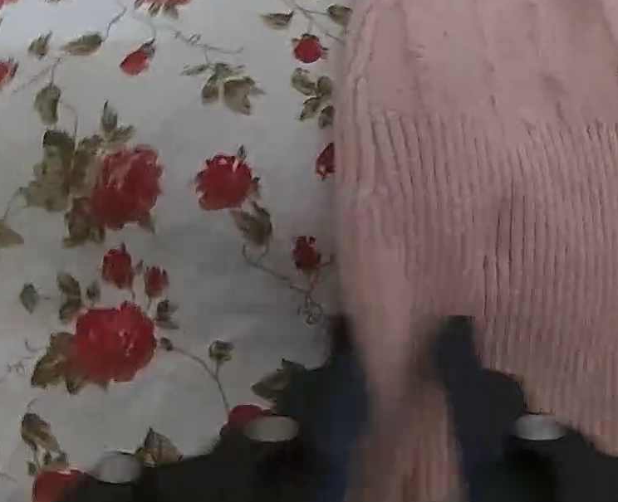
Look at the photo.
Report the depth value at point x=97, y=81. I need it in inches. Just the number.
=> 4.6
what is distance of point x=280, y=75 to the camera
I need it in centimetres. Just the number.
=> 12.6
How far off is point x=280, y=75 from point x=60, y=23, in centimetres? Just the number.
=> 6.6
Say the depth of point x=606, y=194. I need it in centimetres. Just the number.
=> 13.1
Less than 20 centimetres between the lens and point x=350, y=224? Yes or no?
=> Yes.
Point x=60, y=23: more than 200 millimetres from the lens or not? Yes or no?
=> No.
